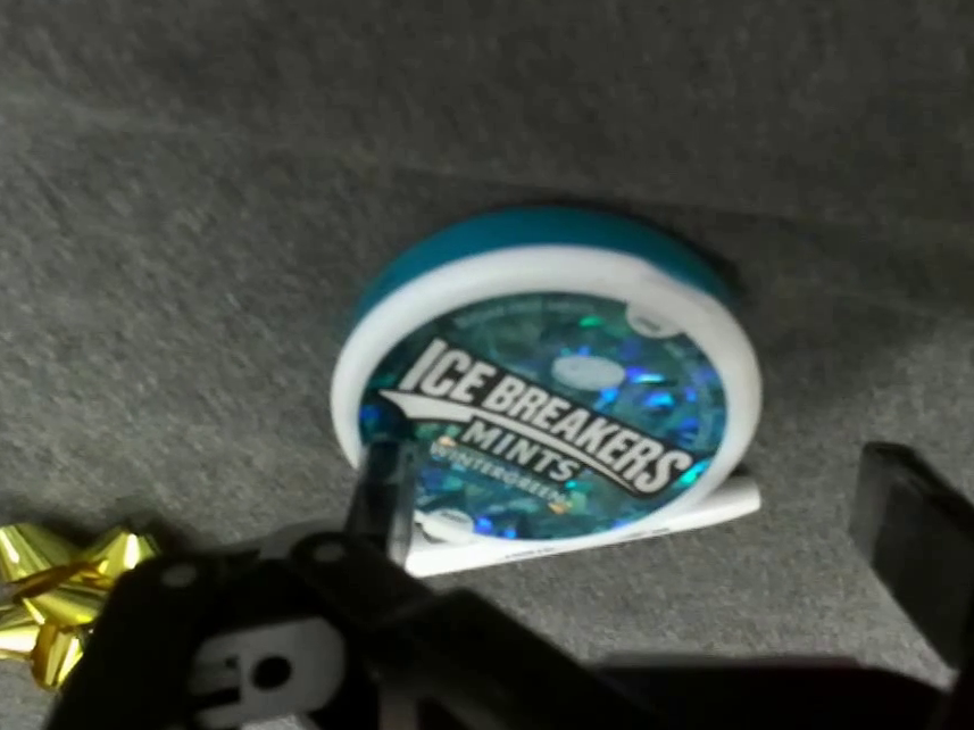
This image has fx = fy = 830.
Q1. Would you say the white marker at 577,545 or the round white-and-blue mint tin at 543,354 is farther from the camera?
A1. The white marker

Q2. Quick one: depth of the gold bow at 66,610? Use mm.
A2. 194 millimeters

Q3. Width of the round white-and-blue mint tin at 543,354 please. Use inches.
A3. 3.0 inches

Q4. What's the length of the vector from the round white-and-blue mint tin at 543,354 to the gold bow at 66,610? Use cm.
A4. 13.2 centimeters

